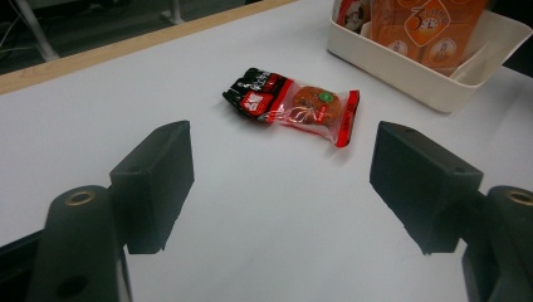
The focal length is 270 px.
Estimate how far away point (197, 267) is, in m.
0.21
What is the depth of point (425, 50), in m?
0.39
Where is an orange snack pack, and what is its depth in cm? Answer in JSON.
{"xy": [423, 28], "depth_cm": 37.5}
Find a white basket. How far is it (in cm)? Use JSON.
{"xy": [500, 34], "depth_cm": 37.6}
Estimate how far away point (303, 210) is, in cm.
25.1
